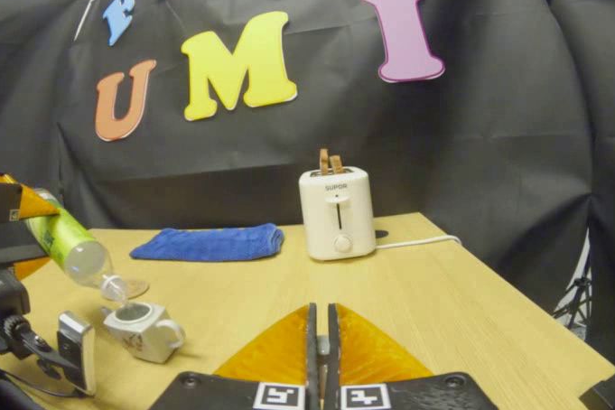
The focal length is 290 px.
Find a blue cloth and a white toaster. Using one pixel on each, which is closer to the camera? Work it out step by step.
Blue cloth: pixel (249, 243), depth ≈ 59.0 cm
White toaster: pixel (334, 193), depth ≈ 48.6 cm
Comparison: 48.6 < 59.0
Closer to the camera: white toaster
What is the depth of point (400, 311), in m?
0.30
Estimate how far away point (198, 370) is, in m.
0.20
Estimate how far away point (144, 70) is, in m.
0.80
